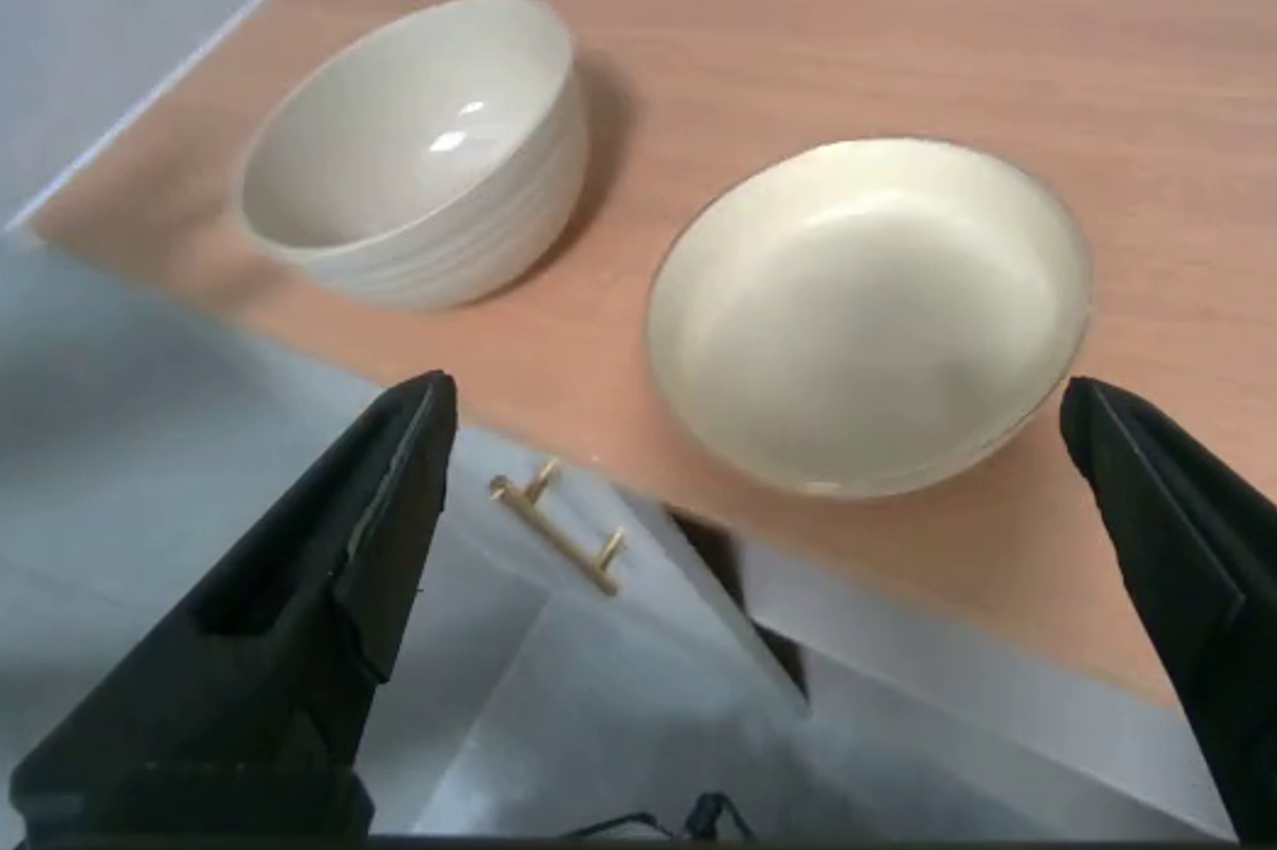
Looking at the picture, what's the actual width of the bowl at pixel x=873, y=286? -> 15.2 centimetres
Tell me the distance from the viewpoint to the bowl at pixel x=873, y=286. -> 31.0 centimetres
